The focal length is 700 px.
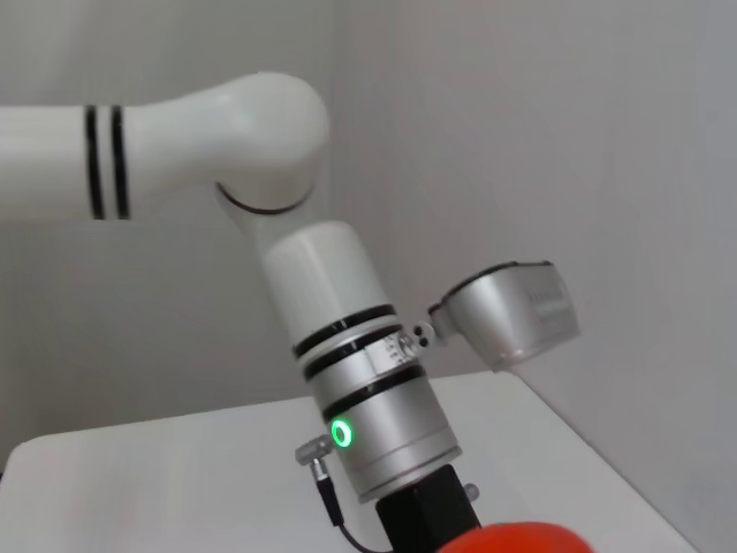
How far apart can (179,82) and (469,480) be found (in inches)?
31.81

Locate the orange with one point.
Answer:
[524, 537]

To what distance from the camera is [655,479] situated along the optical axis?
0.663 meters

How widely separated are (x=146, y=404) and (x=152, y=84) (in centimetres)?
69.6

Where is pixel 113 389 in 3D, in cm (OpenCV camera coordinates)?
(-55.0, 23.4, 146.9)

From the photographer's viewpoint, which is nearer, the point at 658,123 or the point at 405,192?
the point at 658,123

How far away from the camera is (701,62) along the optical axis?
54.2 centimetres

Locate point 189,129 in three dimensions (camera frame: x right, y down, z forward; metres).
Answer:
(-0.103, -0.082, 0.386)

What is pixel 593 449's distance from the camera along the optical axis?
752mm

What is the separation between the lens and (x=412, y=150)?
106.8cm

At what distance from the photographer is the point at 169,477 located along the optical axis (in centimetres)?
70.0

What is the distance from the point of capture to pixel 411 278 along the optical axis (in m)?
1.151

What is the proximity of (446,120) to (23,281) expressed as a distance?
2.878 ft

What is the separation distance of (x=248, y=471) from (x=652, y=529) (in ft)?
1.267

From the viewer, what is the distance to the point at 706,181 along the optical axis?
55.4 centimetres

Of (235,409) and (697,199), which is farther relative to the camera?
(235,409)

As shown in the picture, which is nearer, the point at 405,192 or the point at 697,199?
the point at 697,199

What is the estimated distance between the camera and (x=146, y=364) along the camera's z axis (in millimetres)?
1456
